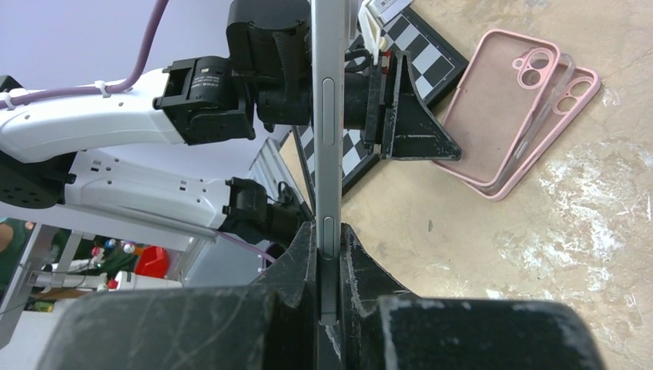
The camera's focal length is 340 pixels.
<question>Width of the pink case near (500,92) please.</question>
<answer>0.081 meters.</answer>
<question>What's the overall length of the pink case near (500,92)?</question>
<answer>0.153 meters.</answer>
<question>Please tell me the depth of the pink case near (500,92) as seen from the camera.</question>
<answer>0.342 meters.</answer>
